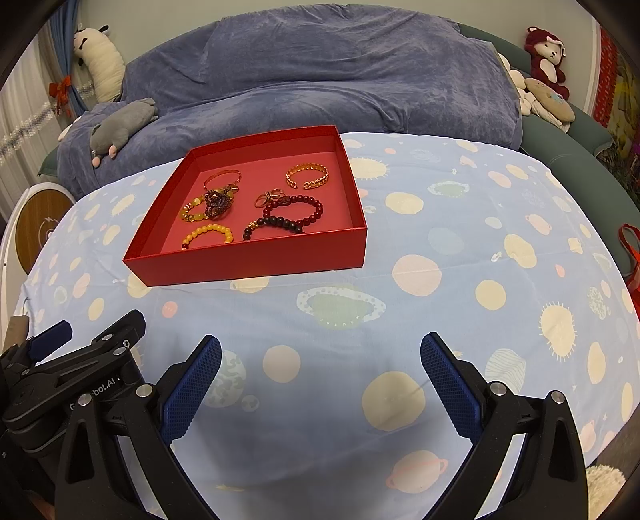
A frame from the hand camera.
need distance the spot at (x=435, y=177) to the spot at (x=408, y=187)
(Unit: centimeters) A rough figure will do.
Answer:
6cm.
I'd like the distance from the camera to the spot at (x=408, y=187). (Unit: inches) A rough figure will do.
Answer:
12in.
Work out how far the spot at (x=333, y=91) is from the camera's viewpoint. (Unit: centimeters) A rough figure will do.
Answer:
76cm.
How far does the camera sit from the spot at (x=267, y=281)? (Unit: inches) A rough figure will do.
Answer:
9in.
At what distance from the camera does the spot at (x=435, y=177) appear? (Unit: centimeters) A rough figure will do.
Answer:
32cm.
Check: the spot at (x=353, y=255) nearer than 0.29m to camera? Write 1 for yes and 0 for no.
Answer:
1
